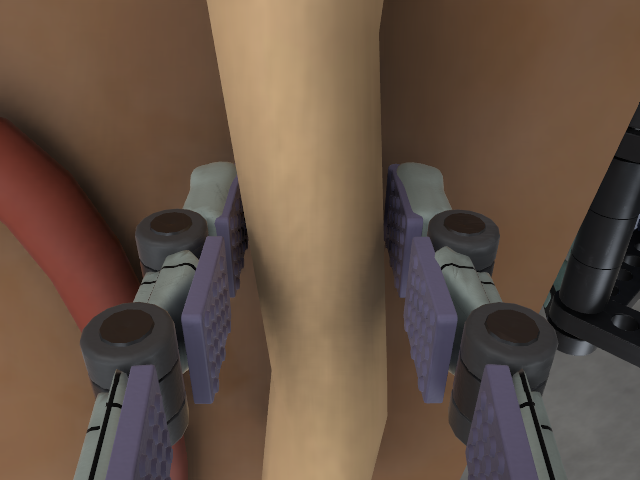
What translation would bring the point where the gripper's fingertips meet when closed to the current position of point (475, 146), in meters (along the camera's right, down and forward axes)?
(0.045, -0.026, 0.027)

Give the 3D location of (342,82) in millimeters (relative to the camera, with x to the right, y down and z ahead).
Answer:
(4, -26, 96)

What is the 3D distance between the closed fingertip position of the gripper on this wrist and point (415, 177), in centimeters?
2.8

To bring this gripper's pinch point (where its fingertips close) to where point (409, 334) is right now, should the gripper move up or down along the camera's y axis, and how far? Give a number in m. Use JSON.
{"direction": "down", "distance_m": 0.020}

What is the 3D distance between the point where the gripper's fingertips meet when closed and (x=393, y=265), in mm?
20

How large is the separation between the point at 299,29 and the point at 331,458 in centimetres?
10.1

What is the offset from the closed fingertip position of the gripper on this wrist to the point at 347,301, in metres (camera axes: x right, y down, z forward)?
(0.006, 0.013, -0.021)

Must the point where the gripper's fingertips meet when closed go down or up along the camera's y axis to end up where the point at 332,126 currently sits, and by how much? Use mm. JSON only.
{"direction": "up", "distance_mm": 19}

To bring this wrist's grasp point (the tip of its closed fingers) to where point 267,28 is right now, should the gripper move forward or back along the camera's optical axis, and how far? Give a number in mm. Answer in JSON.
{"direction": "back", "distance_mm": 53}

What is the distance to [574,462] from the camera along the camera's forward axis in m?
1.527

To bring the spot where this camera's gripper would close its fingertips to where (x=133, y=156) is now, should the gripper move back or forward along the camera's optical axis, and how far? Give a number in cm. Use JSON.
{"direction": "forward", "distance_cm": 2.7}

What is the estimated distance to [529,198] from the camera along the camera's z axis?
6.96 inches

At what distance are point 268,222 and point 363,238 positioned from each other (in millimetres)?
19

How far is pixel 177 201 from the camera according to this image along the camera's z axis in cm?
17.6

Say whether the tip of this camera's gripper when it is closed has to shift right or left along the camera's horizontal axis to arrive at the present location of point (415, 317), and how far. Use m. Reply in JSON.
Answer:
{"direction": "right", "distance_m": 0.019}

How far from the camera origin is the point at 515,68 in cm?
15.5

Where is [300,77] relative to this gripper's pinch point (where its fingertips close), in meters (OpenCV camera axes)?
(-0.002, -0.025, -0.049)

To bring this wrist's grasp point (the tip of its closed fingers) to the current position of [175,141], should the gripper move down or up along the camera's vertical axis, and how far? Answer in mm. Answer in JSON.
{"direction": "up", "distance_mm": 27}

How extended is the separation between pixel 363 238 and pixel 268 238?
19 mm

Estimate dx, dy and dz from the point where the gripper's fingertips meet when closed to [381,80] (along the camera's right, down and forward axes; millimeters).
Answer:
(17, -42, 16)
